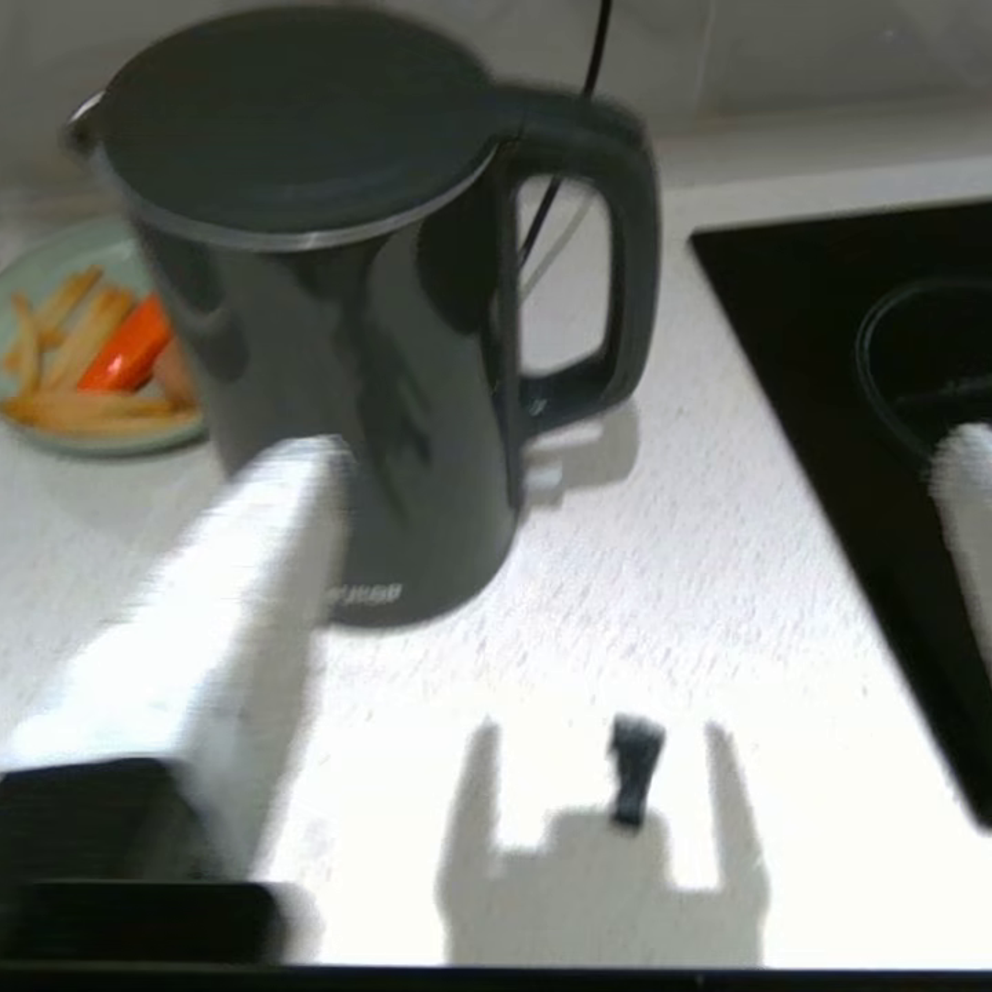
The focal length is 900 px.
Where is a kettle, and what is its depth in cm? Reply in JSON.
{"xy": [328, 317], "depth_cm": 28.7}
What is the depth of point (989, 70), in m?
0.67
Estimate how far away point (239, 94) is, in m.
0.29
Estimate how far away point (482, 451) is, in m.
0.39
